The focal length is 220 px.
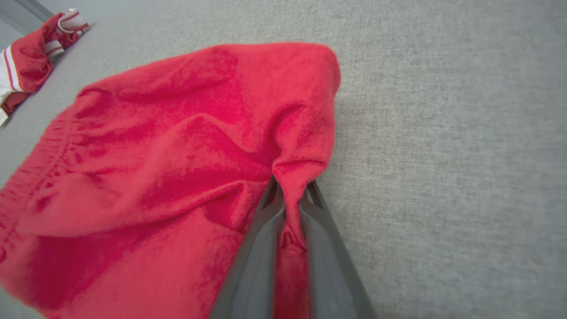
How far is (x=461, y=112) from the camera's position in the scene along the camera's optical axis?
0.319 ft

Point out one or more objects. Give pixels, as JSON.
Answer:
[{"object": "cloth", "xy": [177, 155]}]

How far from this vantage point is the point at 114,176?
117mm

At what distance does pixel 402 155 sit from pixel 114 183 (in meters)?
0.149

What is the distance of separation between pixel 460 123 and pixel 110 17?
46.6 cm

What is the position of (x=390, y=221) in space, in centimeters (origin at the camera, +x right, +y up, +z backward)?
(4.4, -2.6, -9.0)

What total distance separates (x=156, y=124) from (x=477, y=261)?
6.02 inches

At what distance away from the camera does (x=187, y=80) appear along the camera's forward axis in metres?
0.106

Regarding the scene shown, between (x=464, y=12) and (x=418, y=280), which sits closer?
(x=418, y=280)

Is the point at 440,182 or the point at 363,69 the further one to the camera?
the point at 363,69

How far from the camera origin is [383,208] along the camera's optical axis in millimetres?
93

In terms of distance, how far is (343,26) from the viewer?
0.141 m

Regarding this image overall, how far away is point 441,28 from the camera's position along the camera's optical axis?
0.118 meters

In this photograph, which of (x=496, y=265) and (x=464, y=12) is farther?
(x=464, y=12)

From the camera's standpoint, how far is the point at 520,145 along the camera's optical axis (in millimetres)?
85

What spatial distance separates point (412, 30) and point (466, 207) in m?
0.102

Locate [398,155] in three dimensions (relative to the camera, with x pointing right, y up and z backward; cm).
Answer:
(5.2, 0.2, -9.8)

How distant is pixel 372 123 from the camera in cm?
10.8
